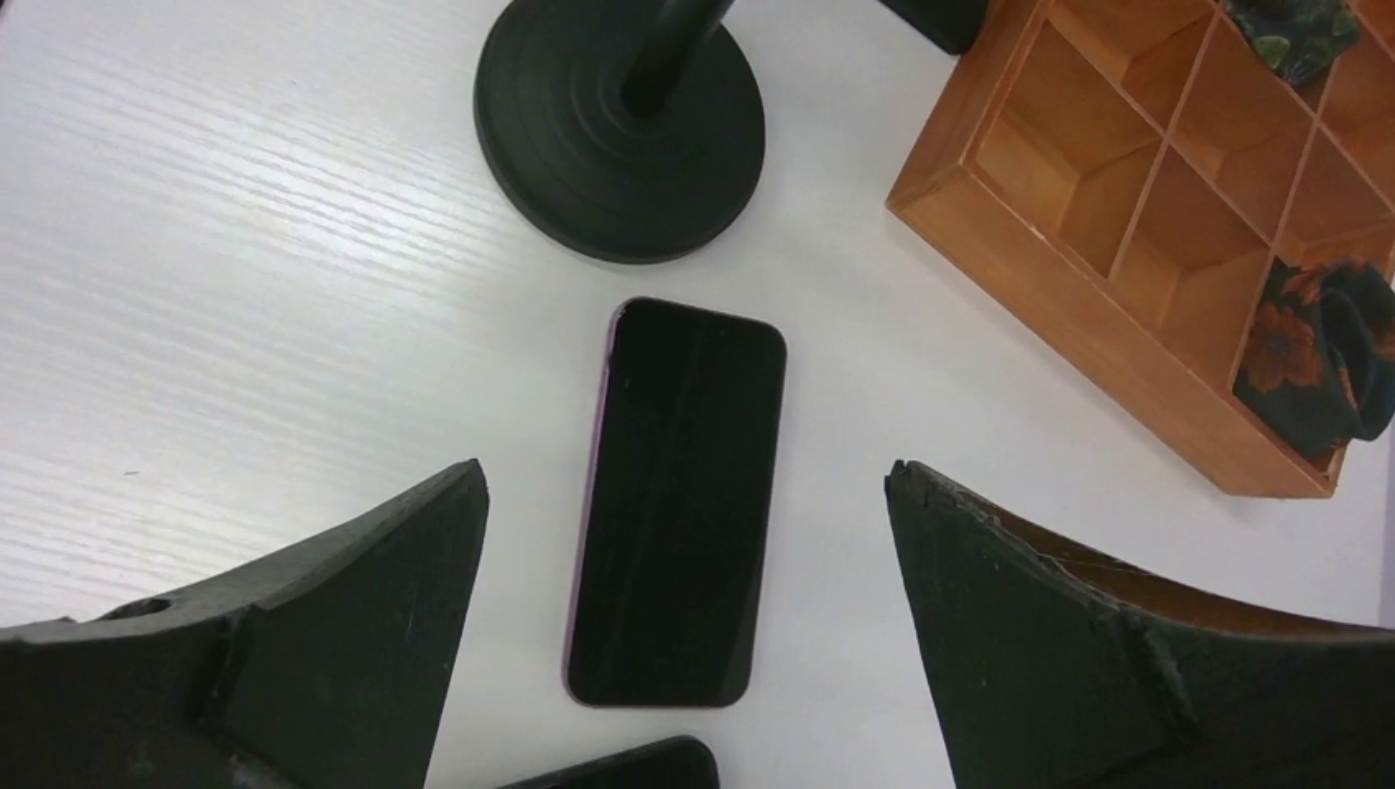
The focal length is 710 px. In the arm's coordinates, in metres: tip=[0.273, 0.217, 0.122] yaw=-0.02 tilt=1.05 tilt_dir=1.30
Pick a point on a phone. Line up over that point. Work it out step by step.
Phone: at (660, 641)
Going straight down, the gripper lands at: (564, 475)
Error right in the picture ~ 0.034 m
Error up in the picture ~ -0.059 m
Picture right, in the arm's axes = (cos(yaw), sin(yaw)) = (cos(-0.02), sin(-0.02)) = (1.000, -0.020)
Picture up, in the arm's axes = (-sin(yaw), cos(yaw)) = (0.020, 1.000)
Move = error right * picture right + error up * picture up = 0.034 * (1.000, -0.020) + (-0.059) * (0.020, 1.000) = (0.033, -0.060) m
Goal = tip + move = (0.273, 0.217) + (0.033, -0.060) = (0.306, 0.157) m
Length of the move = sqrt(0.033**2 + (-0.060)**2) = 0.068 m
Lined up already (within 0.02 m)? 0.068 >= 0.02, so no
